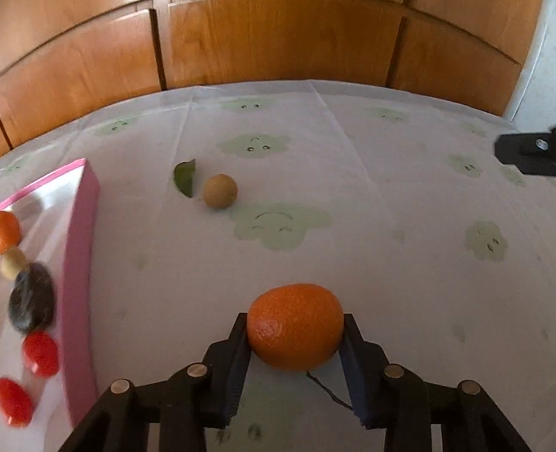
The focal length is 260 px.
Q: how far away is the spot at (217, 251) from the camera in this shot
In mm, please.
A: It's roughly 160 mm from the lens.
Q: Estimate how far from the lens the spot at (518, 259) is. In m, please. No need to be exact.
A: 0.16 m.
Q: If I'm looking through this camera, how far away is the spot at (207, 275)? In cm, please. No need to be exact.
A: Looks like 15 cm.
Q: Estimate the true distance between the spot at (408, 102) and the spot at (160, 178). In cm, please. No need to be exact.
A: That's roughly 38 cm.
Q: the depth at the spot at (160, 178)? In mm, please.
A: That's 205 mm.
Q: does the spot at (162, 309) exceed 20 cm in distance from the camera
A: No.
